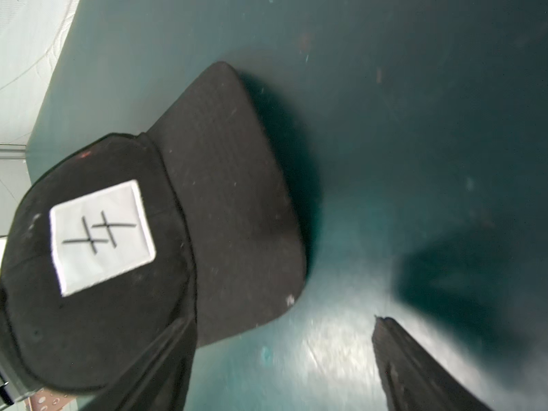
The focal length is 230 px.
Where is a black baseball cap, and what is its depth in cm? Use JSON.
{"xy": [154, 232], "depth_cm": 14.7}
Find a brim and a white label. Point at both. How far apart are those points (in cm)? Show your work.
Brim: pixel (209, 139), depth ≈ 13.7 cm
White label: pixel (102, 243), depth ≈ 14.0 cm
Gap across the image ≈ 8.8 cm
Depth gap = 14.0 − 13.7 = 0.3 cm
Straight-line distance = √(gap across the image² + depth gap²) = √(8.8² + 0.3²) = 8.8 cm
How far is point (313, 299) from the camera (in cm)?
13.3
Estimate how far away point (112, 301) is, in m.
0.140
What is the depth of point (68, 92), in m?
0.371
